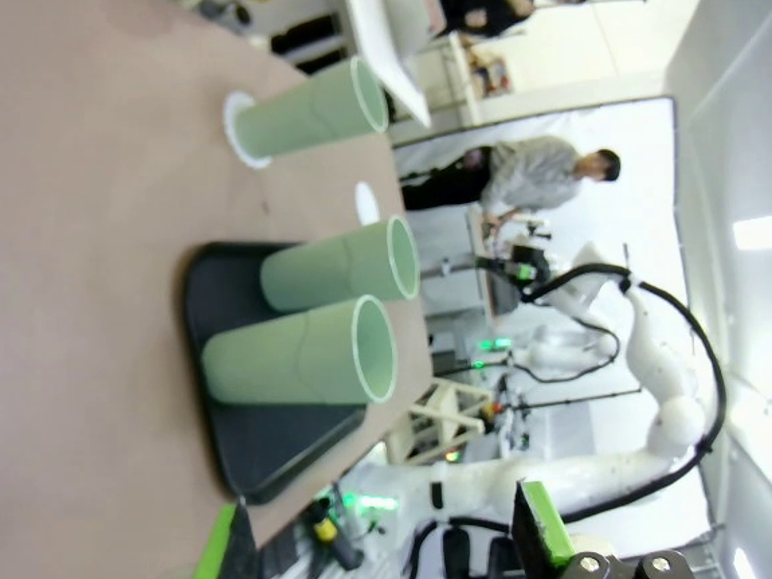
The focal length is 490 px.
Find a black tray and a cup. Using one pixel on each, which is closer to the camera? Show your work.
Black tray: pixel (266, 443), depth: about 50.5 cm
Cup: pixel (329, 355), depth: about 36.4 cm
Depths: 36.4 < 50.5
Answer: cup
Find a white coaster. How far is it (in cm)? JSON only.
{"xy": [236, 101], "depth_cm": 53.4}
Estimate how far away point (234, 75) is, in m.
0.54
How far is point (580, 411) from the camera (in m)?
2.62
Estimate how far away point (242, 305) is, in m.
0.50
